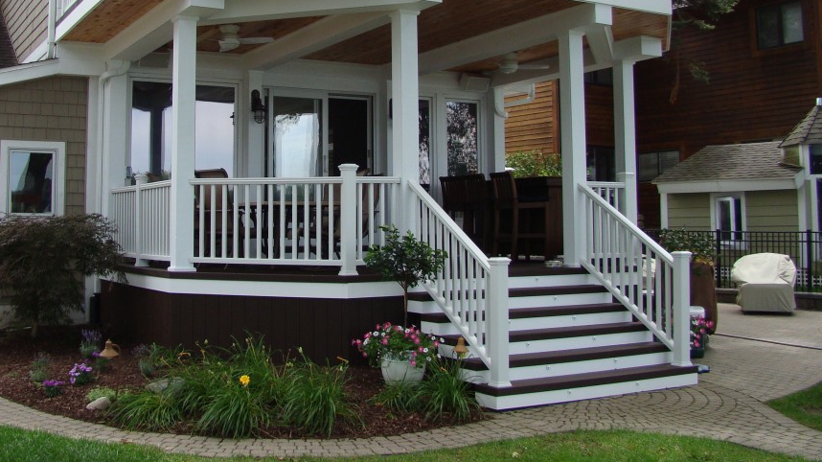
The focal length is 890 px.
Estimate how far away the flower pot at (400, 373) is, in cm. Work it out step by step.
Opposite edges: (380, 368), (424, 374)
Physical size ≈ 36.0 cm
Size in pixels = √((424 - 380)² + (374 - 368)²) = 44 px
Depth = focal length · physical size / size in pixels = 890 · 36.0 / 44 = 728.2 cm
